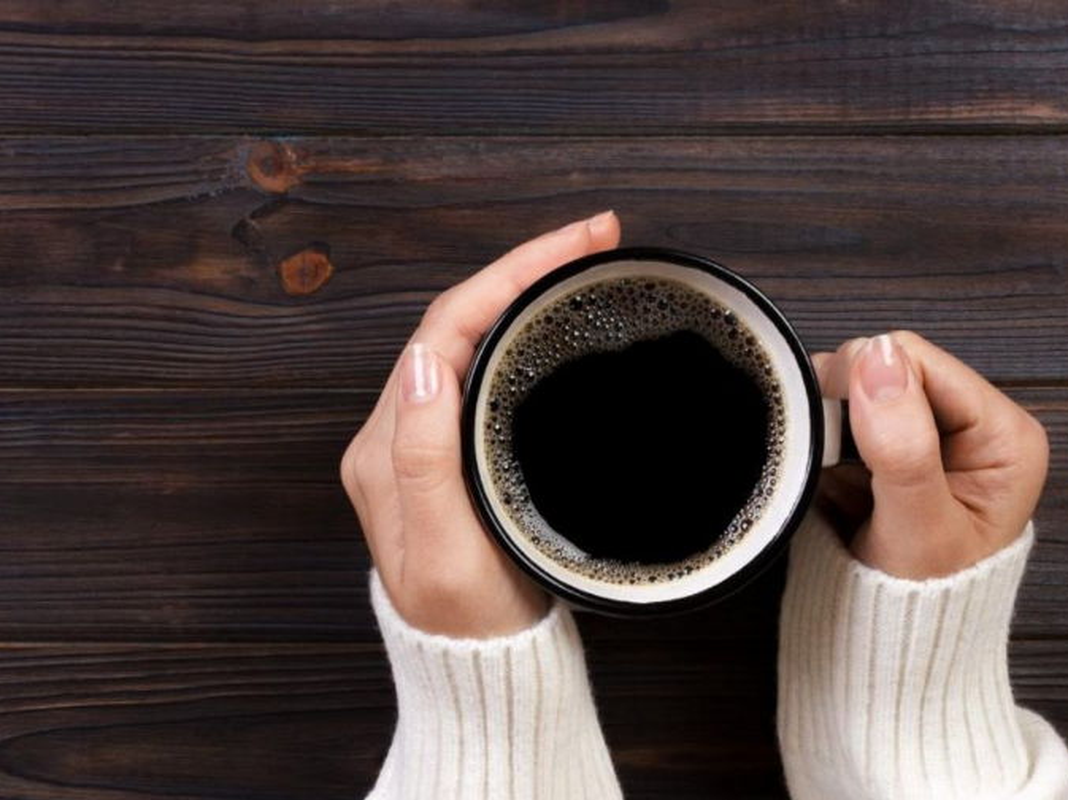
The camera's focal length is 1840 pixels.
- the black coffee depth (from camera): 48.5 cm
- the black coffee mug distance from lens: 45.0 cm
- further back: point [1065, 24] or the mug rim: point [1065, 24]
